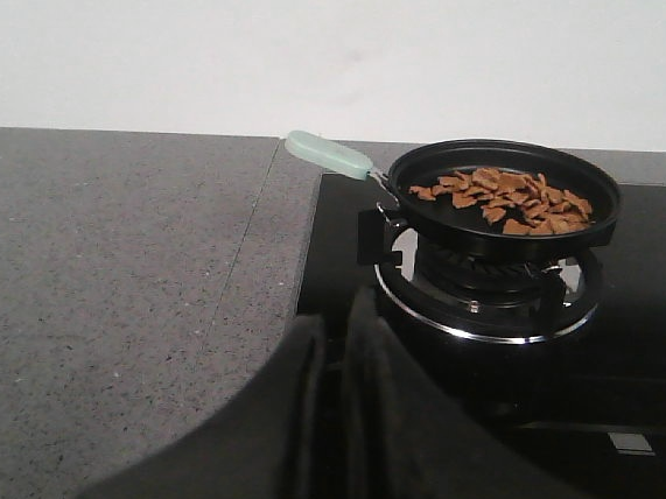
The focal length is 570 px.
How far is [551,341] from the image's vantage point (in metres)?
0.401

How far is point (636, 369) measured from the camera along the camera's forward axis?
38.2cm

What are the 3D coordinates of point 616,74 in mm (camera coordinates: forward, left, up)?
(637, -320, 198)

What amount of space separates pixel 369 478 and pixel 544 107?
663mm

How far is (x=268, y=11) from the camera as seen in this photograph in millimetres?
619

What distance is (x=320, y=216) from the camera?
54.6cm

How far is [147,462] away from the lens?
0.066 metres

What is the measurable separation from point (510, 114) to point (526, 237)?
1.210ft

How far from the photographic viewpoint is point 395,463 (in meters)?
0.071

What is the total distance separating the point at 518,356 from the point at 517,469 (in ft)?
1.121

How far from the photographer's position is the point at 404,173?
44.6 cm

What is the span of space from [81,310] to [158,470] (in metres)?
0.407

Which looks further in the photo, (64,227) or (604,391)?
(64,227)

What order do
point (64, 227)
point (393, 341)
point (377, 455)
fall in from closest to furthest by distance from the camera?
point (377, 455)
point (393, 341)
point (64, 227)

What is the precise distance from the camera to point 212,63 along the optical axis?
2.153ft

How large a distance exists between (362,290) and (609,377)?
7.13 inches

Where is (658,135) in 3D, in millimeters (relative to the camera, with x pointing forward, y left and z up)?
(676, -390, 136)

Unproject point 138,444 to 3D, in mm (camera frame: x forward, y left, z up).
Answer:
(337, 111, -111)

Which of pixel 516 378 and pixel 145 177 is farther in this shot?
pixel 145 177

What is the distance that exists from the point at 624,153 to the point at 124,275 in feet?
1.899

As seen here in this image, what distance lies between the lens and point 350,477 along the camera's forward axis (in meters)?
0.094

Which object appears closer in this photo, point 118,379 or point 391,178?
point 118,379

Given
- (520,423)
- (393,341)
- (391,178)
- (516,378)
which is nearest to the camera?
(393,341)
